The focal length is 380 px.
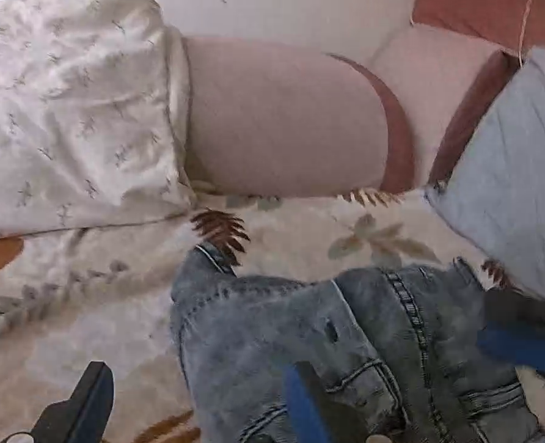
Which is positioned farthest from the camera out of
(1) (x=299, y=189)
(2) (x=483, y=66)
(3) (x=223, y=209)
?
(2) (x=483, y=66)

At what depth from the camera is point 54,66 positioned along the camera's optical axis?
334mm

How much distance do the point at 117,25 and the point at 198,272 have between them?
0.353 m

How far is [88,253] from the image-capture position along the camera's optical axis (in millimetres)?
319

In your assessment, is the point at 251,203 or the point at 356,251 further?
the point at 251,203

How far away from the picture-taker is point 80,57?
14.05 inches

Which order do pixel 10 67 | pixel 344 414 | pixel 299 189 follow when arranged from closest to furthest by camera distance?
1. pixel 344 414
2. pixel 10 67
3. pixel 299 189

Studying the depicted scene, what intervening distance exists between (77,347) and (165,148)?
0.233 metres

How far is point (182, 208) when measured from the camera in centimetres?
40.0

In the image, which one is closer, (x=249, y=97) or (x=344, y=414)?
(x=344, y=414)

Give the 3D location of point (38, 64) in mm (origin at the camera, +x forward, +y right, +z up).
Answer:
(328, -242, 183)

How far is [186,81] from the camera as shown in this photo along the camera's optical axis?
0.451 metres

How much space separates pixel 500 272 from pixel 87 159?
556mm

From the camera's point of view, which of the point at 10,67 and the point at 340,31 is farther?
the point at 340,31

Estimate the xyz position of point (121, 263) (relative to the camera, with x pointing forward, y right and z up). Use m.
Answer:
(0.317, -0.135, -0.036)

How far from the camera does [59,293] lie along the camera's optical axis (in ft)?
0.839

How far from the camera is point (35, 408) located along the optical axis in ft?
0.560

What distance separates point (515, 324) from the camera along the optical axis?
175mm

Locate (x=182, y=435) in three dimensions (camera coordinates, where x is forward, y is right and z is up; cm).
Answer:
(19.1, -4.9, -12.6)

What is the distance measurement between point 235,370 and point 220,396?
15 mm

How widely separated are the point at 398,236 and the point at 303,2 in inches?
21.89

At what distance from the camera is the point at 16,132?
291mm

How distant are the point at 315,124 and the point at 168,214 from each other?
0.889 ft
